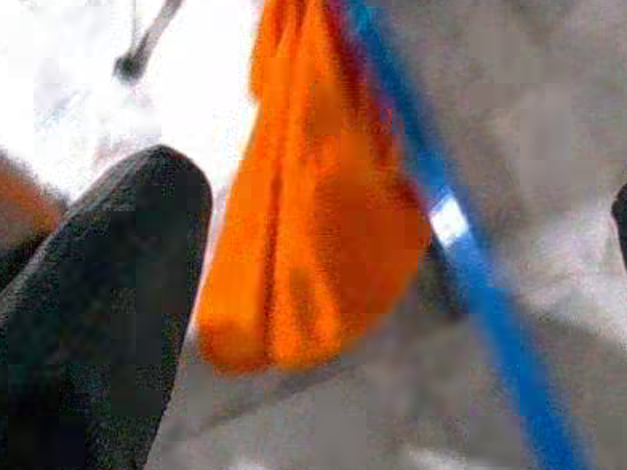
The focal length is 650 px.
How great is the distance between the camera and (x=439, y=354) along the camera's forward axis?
2.773 feet

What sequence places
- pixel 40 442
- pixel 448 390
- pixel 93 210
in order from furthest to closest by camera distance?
1. pixel 448 390
2. pixel 93 210
3. pixel 40 442

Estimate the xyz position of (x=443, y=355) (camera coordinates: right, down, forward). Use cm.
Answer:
(17.2, 15.6, 84.4)

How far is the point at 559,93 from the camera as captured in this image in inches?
36.84

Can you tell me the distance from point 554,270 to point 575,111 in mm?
251

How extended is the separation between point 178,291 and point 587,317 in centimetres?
85.6

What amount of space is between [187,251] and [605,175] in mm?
921

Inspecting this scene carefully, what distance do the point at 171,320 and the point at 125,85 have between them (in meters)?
0.932

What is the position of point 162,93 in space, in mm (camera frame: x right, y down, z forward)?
(-219, -208, 950)

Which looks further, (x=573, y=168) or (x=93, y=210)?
(x=573, y=168)

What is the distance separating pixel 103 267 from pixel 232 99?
899mm

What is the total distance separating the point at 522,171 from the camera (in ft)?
2.951

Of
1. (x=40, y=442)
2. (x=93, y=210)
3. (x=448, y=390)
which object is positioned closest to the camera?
(x=40, y=442)

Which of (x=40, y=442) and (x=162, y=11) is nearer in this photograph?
(x=40, y=442)

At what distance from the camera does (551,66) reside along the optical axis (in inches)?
37.42

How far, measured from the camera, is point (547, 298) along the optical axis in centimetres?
85.5

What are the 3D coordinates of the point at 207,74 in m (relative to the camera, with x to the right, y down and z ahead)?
(-0.156, -0.239, 0.957)

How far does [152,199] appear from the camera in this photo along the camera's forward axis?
0.086m

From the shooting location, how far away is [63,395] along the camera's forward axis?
63mm

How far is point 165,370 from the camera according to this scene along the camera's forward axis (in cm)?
8.7

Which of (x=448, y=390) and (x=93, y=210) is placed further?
(x=448, y=390)

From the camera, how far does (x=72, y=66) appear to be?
0.966 metres

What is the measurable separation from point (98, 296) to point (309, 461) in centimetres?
78.3
